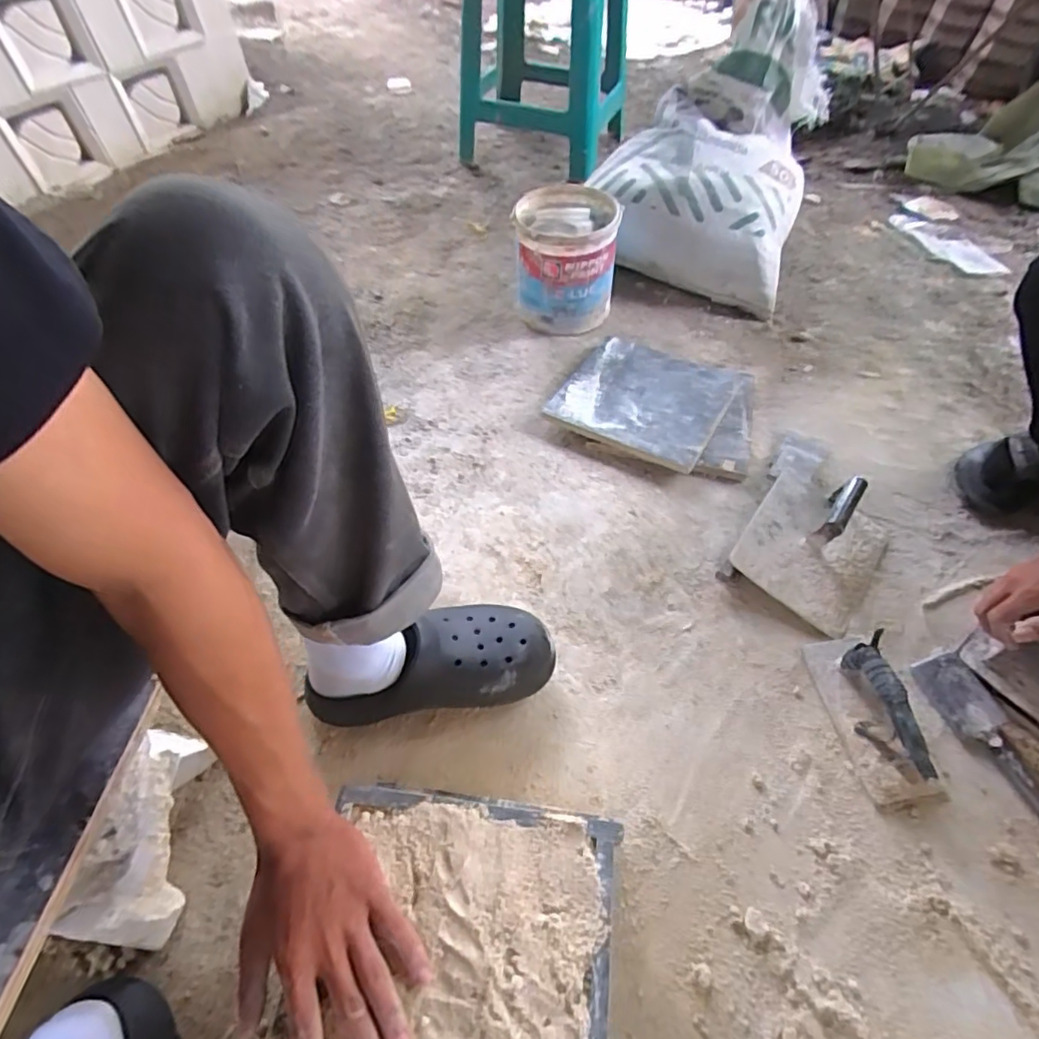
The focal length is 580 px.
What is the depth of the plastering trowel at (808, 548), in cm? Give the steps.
Edges: (858, 476), (791, 611)
Actual size ≈ 20.8 cm
Size in pixels = √((858 - 791)² + (611 - 476)²) = 151 px
Depth = focal length · actual size / size in pixels = 580 · 20.8 / 151 = 79.9 cm
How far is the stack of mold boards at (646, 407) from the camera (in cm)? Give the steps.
Edges: (547, 400), (750, 457)
Actual size ≈ 34.7 cm
Size in pixels = √((750 - 547)² + (457 - 400)²) = 211 px
Depth = focal length · actual size / size in pixels = 580 · 34.7 / 211 = 95.4 cm
